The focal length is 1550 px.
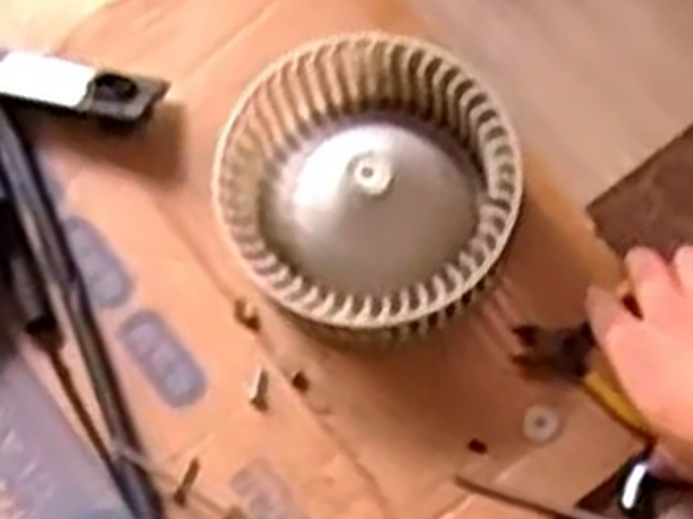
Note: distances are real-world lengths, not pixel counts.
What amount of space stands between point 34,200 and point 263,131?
0.14 meters

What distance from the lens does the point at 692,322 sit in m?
0.69

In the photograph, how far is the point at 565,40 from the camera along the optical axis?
86.3cm

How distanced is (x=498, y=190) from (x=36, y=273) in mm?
241

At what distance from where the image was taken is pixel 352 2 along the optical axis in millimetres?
853

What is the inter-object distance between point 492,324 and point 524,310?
0.02m

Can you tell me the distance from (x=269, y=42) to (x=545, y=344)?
8.77 inches

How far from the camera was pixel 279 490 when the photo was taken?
770mm

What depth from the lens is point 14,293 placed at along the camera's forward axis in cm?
81.4

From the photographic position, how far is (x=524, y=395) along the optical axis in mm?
780

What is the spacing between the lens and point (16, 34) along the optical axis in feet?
2.87

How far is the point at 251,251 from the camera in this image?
2.445 feet

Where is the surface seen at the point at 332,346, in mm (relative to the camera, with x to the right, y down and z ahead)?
(-7, 44, 789)

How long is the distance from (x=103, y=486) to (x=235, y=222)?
0.489ft

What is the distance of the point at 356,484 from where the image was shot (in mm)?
770

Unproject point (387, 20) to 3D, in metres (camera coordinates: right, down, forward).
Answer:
(0.023, -0.131, 0.854)

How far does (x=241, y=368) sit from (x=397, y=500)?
10.3cm

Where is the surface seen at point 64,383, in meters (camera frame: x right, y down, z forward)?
(-0.141, 0.063, 0.804)
